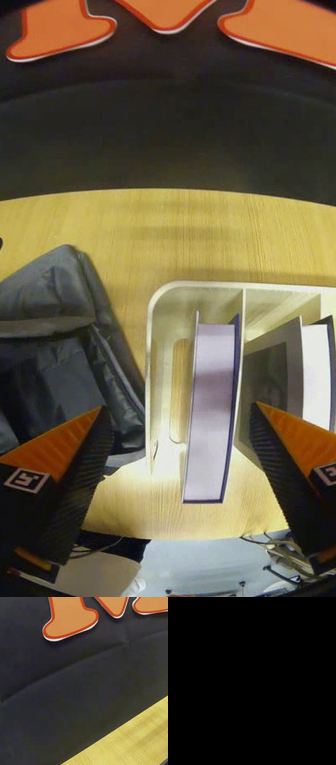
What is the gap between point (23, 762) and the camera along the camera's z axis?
17.69 inches

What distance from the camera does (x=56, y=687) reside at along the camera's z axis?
404 millimetres

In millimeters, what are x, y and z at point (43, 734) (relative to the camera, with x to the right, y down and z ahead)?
(-119, 159, 446)

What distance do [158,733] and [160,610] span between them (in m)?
0.44

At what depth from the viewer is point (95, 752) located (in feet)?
1.70

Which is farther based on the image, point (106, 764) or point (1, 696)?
point (106, 764)

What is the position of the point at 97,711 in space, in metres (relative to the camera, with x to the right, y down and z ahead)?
(0.039, 0.102, 0.494)

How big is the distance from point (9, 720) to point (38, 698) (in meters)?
0.10

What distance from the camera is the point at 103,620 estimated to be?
372mm

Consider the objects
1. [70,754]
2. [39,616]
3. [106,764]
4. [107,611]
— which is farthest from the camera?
[70,754]

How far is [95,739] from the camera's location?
1.795ft

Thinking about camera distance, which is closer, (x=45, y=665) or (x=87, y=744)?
(x=45, y=665)

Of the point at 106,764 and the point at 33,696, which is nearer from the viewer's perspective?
the point at 33,696

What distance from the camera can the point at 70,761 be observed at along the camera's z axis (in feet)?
1.72

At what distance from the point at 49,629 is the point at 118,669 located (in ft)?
0.73

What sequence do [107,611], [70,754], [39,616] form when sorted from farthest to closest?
[70,754]
[107,611]
[39,616]

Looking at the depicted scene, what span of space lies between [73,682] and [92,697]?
8.4 centimetres

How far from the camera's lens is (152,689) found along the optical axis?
0.56m

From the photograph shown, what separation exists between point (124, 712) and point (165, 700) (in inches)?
7.78

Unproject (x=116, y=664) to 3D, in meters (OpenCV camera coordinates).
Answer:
(0.084, -0.051, 0.446)

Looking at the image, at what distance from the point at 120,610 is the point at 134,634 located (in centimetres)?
9.1

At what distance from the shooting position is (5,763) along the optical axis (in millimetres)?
419

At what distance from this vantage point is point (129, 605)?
1.232ft
